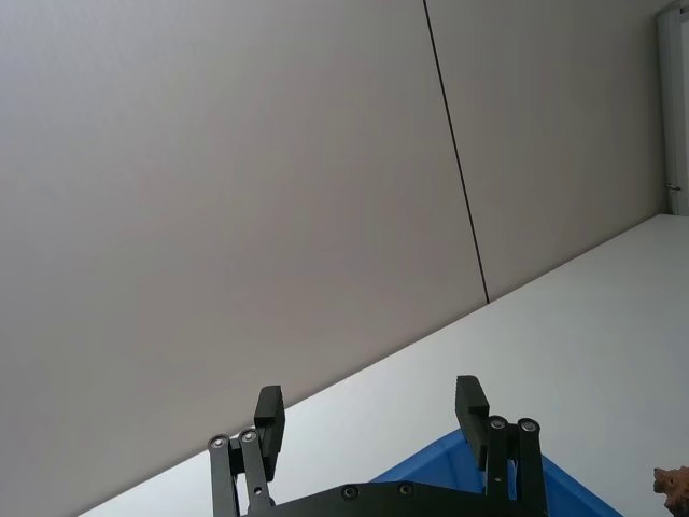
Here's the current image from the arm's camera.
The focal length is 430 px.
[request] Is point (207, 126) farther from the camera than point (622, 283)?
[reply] No.
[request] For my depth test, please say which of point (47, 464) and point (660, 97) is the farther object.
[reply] Point (660, 97).
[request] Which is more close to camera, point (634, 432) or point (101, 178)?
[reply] Point (634, 432).
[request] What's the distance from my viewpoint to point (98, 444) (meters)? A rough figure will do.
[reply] 0.49 m.
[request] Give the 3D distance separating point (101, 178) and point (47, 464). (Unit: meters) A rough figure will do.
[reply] 0.33 m.
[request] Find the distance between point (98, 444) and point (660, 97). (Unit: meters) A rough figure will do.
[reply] 1.02 m.
